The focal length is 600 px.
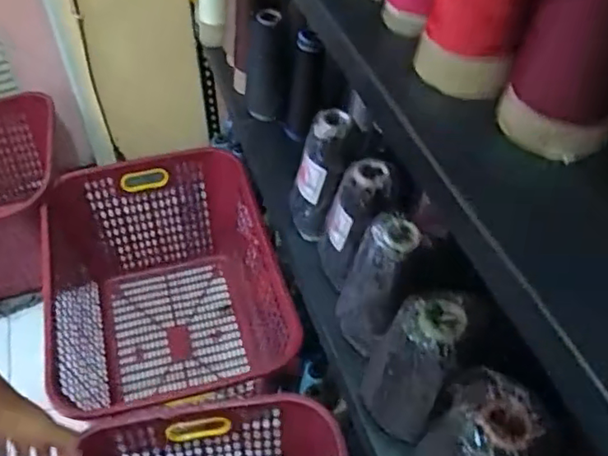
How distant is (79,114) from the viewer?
1.316 meters

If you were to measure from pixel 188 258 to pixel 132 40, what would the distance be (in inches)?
20.03

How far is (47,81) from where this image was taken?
4.203 ft

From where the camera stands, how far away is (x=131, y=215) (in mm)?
1269

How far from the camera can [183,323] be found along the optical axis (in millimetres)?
1305

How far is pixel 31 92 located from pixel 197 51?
406mm

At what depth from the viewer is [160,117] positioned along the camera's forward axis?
139.7 centimetres

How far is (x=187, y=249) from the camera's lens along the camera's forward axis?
1.359 meters

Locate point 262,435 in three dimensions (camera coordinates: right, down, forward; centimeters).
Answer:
(-6.7, 33.4, 95.2)

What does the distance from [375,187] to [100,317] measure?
2.732 feet

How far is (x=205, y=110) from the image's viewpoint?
4.408ft

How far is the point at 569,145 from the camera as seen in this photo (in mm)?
378

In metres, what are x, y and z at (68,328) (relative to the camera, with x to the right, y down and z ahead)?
(-0.442, 0.190, 1.084)

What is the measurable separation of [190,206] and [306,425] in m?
0.536

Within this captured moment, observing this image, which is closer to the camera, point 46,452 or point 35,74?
point 46,452

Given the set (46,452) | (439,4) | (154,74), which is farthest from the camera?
(154,74)

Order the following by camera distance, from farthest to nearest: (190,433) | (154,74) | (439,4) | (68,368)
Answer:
(154,74), (68,368), (190,433), (439,4)

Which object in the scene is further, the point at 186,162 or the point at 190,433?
the point at 186,162

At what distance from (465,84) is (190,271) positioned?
1033 millimetres

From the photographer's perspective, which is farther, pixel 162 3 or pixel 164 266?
pixel 164 266

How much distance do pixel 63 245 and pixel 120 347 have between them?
25.7cm

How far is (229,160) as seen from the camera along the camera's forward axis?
1227 millimetres

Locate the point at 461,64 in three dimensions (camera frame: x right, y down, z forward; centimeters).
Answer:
(10.9, -11.3, 42.4)
